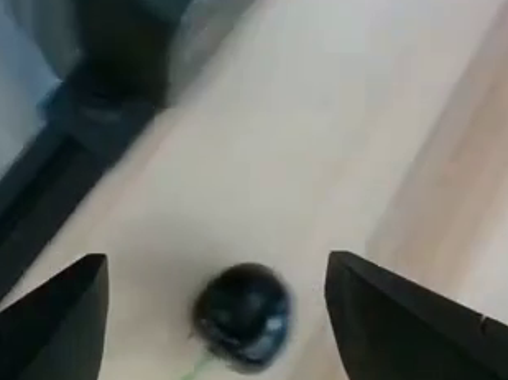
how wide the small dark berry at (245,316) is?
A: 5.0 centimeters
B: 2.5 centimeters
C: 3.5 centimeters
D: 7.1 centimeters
B: 2.5 centimeters
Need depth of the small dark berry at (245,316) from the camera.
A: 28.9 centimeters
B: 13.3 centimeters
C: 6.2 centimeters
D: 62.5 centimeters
B: 13.3 centimeters
